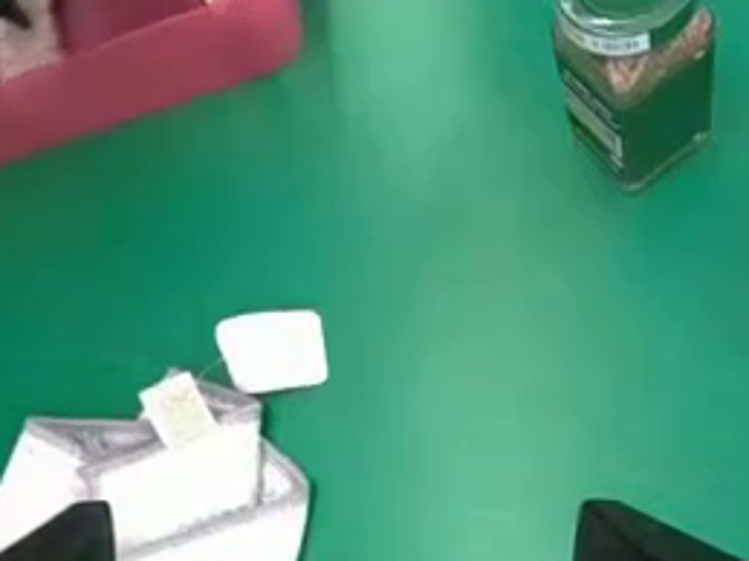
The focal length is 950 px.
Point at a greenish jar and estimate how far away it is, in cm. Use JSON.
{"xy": [634, 18], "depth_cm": 29.7}
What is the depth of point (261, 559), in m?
0.403
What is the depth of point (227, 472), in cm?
41.1
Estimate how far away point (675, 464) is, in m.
0.359
